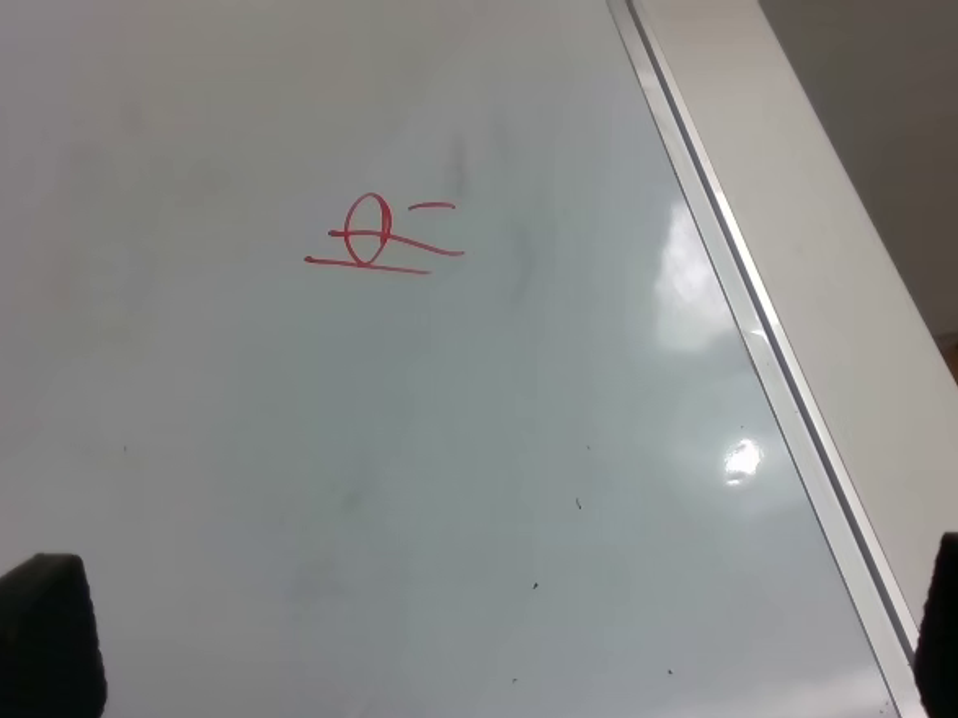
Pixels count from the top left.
In this image, the notes at [379, 239] sits on the gripper's left.
The notes at [379, 239] lies ahead of the gripper tips, along the gripper axis, by 38.0 centimeters.
